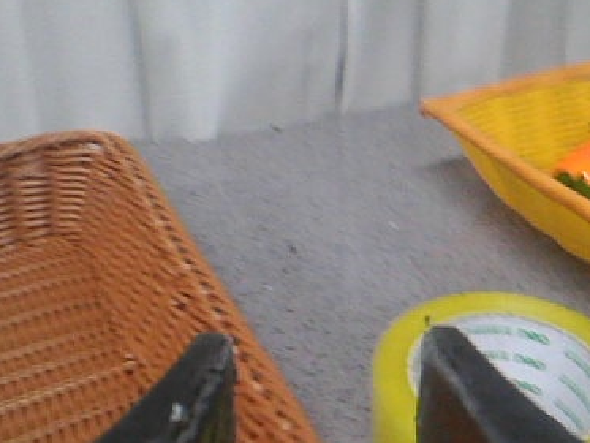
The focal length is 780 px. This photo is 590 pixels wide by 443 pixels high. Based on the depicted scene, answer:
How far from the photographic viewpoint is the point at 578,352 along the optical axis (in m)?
0.33

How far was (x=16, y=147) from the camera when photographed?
46.3 cm

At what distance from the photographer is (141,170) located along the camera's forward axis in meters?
0.43

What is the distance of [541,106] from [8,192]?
1.161 ft

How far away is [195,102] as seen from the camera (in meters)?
0.62

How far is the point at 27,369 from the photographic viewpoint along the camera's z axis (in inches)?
15.14

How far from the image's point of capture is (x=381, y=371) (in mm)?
326

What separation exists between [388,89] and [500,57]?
0.11 meters

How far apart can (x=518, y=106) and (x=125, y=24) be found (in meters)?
0.29

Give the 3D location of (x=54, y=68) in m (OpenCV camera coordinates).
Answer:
(-0.171, -0.109, 0.563)

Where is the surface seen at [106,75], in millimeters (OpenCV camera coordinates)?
(-139, -109, 582)

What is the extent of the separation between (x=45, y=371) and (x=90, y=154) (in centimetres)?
14.1

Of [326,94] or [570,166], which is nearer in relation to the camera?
[570,166]

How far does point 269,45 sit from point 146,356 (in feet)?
0.99

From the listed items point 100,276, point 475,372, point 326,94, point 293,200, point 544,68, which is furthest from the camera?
point 544,68

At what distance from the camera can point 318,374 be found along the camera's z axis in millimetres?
393

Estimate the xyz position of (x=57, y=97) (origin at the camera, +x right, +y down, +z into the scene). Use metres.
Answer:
(-0.173, -0.091, 0.575)

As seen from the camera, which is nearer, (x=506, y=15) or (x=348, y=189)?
(x=348, y=189)

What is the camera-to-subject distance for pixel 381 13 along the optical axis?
62.4cm

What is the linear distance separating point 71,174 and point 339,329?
0.19m

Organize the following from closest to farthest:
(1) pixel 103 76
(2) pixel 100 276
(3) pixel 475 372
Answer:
(3) pixel 475 372
(2) pixel 100 276
(1) pixel 103 76

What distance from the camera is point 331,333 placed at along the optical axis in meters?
0.42

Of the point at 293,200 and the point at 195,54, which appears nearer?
the point at 293,200
